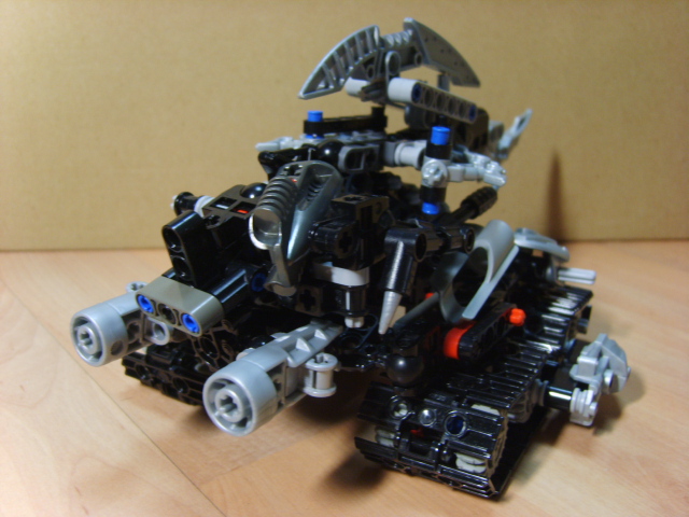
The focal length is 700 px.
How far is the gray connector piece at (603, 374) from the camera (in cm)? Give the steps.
Opposite edges: (626, 354), (569, 420)
True span ≈ 2.6 cm
Apparent span = √((626 - 569)² + (420 - 354)²) = 87 px
Depth = focal length × true span / apparent span = 700 × 2.6 / 87 = 20.9 cm
